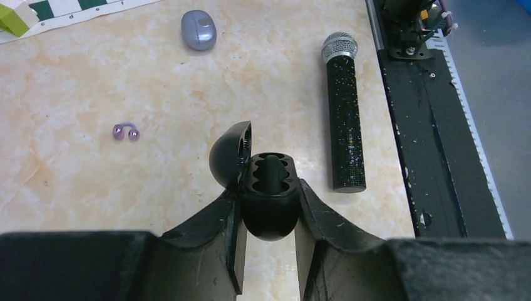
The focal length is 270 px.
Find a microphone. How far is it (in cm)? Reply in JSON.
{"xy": [344, 119], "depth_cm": 34.3}
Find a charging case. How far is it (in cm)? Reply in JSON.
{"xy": [269, 216], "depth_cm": 9.9}
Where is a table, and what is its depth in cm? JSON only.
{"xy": [75, 182], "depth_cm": 30.9}
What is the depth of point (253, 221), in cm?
10.2
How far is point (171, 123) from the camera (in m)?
0.351
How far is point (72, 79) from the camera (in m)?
0.356
